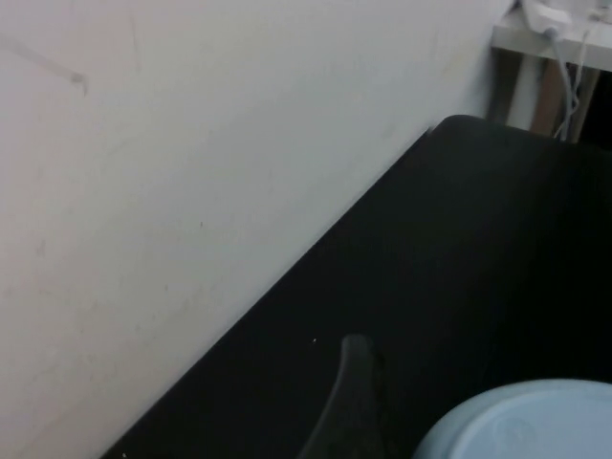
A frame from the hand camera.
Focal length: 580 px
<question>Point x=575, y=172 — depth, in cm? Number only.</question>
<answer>70.9</answer>
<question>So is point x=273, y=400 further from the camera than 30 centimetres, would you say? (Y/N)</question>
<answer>Y</answer>
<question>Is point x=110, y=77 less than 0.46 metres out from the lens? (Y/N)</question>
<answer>Y</answer>
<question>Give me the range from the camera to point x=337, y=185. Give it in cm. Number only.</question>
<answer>55.6</answer>
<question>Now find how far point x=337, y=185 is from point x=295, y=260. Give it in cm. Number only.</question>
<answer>8.2</answer>
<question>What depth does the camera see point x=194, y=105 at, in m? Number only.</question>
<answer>0.339</answer>
